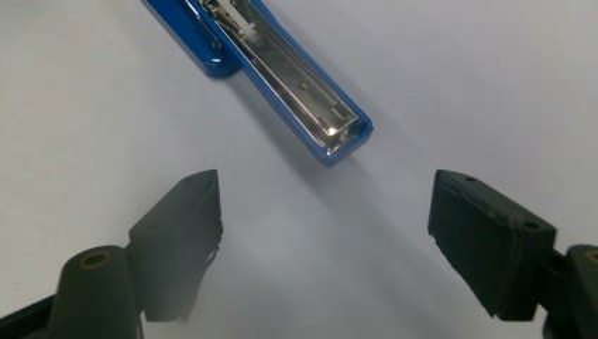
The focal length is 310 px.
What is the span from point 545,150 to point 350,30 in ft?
0.38

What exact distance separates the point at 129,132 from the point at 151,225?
0.12m

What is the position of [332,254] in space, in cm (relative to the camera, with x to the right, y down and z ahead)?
(1.5, 3.9, 13.8)

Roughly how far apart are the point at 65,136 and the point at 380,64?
17.5 centimetres

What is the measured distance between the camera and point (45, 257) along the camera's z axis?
0.14 metres

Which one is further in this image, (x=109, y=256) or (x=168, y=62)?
(x=168, y=62)

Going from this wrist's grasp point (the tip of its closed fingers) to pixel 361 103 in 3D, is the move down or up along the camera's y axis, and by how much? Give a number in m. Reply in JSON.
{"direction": "up", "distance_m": 0.041}

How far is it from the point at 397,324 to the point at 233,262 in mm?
75

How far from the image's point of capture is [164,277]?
66 millimetres

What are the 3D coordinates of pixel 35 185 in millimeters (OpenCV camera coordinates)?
(-135, 9, 156)

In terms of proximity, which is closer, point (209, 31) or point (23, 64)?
point (209, 31)

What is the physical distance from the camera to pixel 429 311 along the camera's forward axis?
128 mm

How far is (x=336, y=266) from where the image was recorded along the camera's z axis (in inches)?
5.37

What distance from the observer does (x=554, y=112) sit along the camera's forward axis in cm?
15.2

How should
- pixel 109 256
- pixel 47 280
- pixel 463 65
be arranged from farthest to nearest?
pixel 463 65, pixel 47 280, pixel 109 256

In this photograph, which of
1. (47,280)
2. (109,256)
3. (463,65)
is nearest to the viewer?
(109,256)

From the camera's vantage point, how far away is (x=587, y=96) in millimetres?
154

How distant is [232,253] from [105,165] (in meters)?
0.08

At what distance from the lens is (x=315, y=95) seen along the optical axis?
123mm

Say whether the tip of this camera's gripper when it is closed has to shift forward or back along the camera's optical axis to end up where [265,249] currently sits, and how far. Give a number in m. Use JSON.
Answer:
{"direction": "forward", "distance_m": 0.028}

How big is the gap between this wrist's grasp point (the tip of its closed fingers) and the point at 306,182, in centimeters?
3.7

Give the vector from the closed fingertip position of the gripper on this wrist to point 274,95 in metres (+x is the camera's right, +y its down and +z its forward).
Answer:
(-0.019, -0.037, 0.016)

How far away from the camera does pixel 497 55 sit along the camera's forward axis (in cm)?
16.5

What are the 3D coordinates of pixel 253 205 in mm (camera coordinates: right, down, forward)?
(-22, 17, 147)

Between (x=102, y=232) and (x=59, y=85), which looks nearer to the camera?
(x=102, y=232)

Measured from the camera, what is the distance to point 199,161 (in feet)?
0.51

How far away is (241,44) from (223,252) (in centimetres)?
9.5
